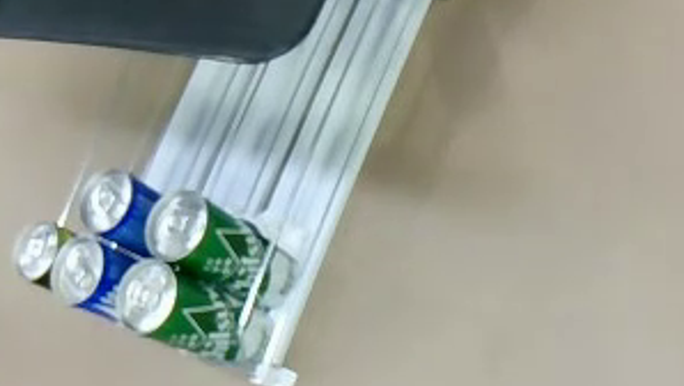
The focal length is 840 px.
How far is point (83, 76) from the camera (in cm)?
82.8
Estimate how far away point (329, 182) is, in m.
0.673
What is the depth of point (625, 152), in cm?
60.4
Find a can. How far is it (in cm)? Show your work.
Position in the image: (182, 311)
Opposite edges: (176, 346), (206, 283)
Size in pixels = √((206 − 176)² + (346 − 283)²) = 70 px
Physical size ≈ 4.8 cm
Depth = focal length × physical size ÷ size in pixels = 840 × 4.8 ÷ 70 = 57.6 cm
